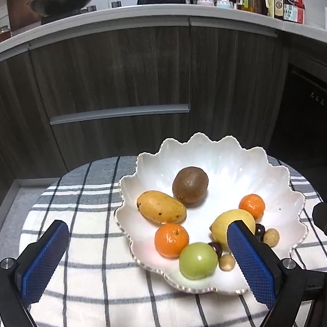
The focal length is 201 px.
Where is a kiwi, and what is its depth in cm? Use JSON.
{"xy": [189, 184], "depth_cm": 30.5}
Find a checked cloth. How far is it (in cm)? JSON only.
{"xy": [101, 313], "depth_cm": 20.7}
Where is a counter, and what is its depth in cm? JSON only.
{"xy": [150, 14], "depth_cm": 50.8}
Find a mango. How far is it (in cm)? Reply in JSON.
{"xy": [160, 208], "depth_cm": 28.4}
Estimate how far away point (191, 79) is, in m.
0.68
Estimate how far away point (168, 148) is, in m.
0.36
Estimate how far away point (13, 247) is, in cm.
76.9
